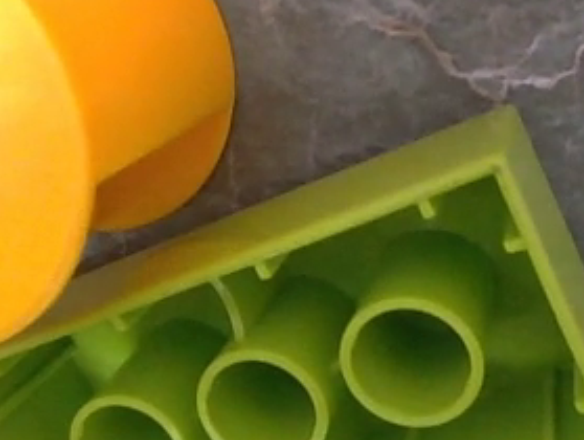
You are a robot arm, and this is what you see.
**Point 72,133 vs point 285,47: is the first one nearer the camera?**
yep

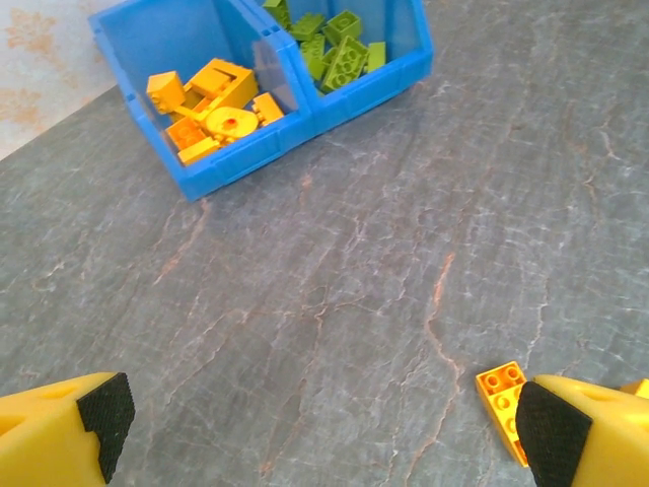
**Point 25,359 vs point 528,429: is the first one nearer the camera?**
nope

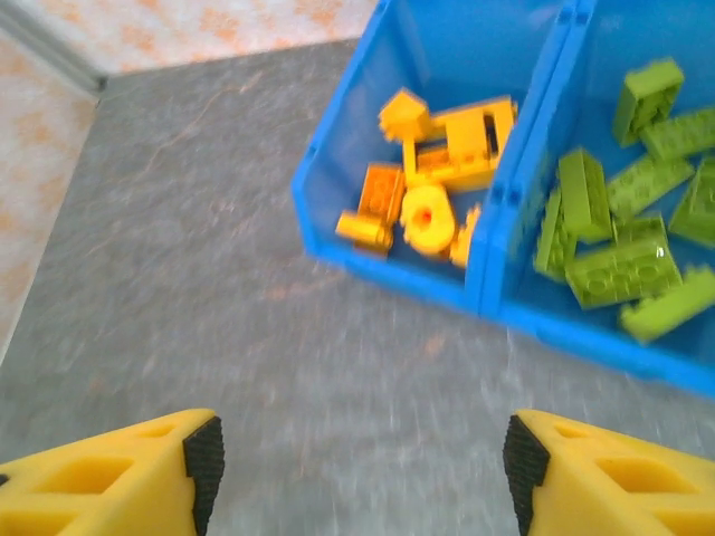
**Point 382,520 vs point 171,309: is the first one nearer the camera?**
yep

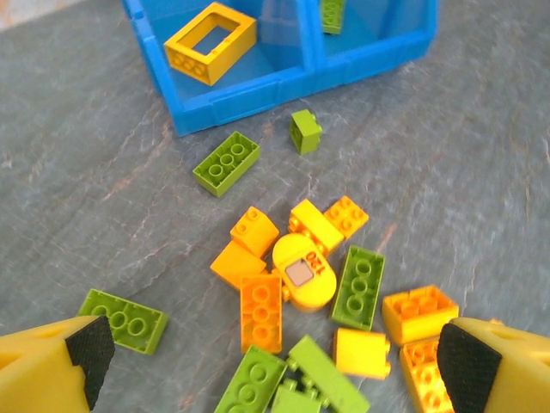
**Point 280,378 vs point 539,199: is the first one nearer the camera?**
yep

